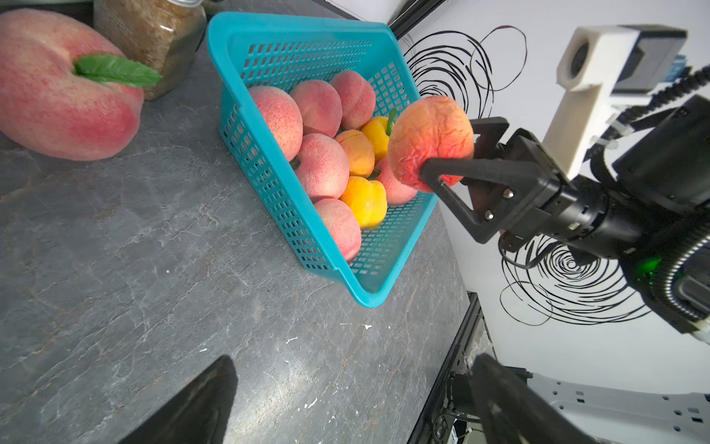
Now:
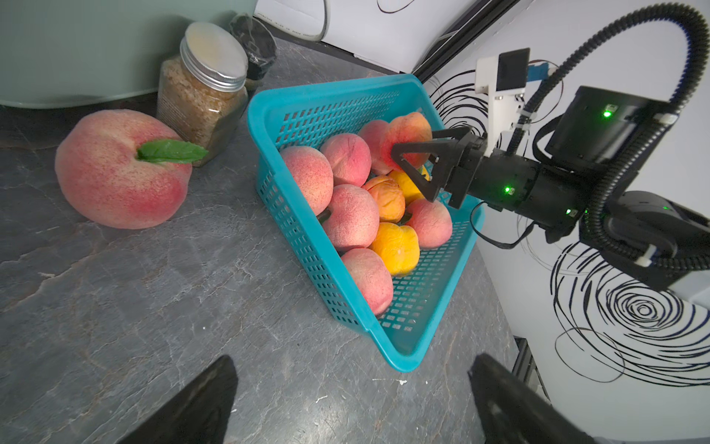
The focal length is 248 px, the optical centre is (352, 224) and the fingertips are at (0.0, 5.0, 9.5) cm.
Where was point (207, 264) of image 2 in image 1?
[167, 207]
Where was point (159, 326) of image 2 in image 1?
[117, 267]
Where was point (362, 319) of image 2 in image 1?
[333, 261]
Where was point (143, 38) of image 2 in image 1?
out of view
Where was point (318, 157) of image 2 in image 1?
[287, 100]
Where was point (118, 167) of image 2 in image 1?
[52, 79]
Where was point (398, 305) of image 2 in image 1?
[365, 254]
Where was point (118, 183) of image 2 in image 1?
[53, 98]
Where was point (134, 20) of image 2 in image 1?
out of view
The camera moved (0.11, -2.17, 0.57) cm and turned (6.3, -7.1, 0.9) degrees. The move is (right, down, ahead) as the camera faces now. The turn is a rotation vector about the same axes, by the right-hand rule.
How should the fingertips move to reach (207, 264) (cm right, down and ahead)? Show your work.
Match in image 1: (167, 207)
Lens distortion: small, but non-square pixels can throw off triangulation
Depth ~ 23.6 cm
Right of the camera ~ -13.8 cm
Down from the camera ~ 3.6 cm
Offset = (right, down, depth) - fingertips = (-13.8, 3.6, 23.6) - (0.0, 5.0, 9.5) = (-13.8, -1.4, 14.1) cm
If I closed now, would that point be between the fingertips? no
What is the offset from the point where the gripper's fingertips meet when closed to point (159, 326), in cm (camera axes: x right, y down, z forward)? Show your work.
Match in image 1: (117, 267)
Lens distortion: small, but non-square pixels can throw off triangulation
Depth ~ 20.2 cm
Right of the camera ~ -15.7 cm
Down from the camera ~ 7.7 cm
Offset = (right, down, depth) - fingertips = (-15.7, 7.7, 20.2) - (0.0, 5.0, 9.5) = (-15.7, 2.7, 10.7) cm
If I closed now, would that point be between the fingertips? no
